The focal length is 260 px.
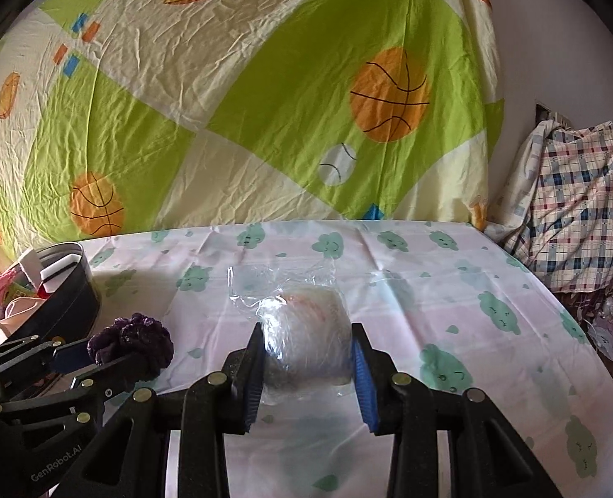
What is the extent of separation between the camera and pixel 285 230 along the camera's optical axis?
39.8 centimetres

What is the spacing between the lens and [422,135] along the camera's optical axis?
14.17 inches

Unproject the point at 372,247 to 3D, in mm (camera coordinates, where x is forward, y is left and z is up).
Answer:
(347, -91, 3)

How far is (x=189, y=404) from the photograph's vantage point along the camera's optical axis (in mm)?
59

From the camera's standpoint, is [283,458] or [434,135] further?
[434,135]

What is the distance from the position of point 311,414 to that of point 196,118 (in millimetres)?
393

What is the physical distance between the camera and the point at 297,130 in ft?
1.20

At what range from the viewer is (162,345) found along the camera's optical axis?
14.1 centimetres

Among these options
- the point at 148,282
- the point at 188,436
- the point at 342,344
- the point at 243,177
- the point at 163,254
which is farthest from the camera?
the point at 243,177

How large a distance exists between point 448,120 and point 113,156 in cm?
56.5

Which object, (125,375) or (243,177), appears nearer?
(125,375)

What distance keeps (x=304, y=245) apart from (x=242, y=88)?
0.25 m

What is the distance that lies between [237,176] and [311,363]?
361 mm

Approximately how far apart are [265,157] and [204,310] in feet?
0.84

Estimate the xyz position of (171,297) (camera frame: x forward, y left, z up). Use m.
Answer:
(0.256, 0.153, -0.053)

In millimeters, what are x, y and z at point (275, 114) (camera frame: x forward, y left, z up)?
(349, 47, 205)

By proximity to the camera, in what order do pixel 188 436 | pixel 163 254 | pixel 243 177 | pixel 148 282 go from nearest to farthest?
pixel 188 436, pixel 148 282, pixel 163 254, pixel 243 177

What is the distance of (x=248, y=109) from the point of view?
0.34 metres

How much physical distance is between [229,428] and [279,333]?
0.05 metres

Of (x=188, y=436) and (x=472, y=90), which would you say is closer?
(x=188, y=436)

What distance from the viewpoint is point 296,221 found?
42.1 centimetres

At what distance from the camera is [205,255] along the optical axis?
340mm

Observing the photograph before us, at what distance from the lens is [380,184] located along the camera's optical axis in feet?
1.33
